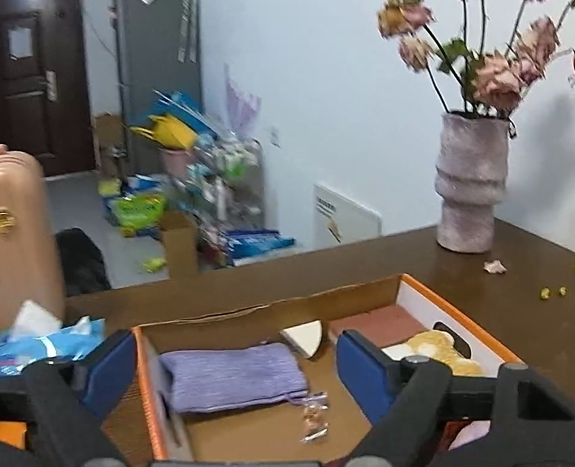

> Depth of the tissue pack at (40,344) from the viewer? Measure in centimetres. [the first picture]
40 centimeters
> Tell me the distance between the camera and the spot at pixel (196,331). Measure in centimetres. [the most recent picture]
47 centimeters
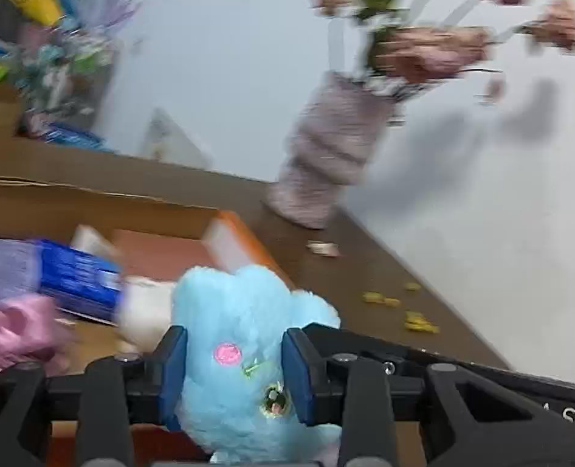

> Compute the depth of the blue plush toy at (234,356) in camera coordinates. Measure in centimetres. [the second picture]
15 centimeters
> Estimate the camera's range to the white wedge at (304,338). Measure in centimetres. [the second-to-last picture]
50 centimeters
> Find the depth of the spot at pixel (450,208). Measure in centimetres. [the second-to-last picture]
77 centimeters
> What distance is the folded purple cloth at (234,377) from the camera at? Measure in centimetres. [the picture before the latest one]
43 centimeters
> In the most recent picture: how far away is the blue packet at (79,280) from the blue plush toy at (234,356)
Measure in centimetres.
21 centimeters
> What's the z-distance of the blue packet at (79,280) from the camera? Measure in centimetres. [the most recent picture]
31 centimeters
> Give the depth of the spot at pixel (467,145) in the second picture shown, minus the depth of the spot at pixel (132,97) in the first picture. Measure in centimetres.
-204 centimeters
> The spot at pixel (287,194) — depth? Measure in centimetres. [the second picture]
71 centimeters
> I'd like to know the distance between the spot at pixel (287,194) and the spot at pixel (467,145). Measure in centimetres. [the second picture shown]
34 centimeters
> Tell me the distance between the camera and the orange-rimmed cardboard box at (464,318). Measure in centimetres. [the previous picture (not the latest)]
45 centimeters
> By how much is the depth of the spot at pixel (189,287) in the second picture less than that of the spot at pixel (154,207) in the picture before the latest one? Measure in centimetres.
255 centimeters
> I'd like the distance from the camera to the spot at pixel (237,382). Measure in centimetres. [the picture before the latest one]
43 centimeters
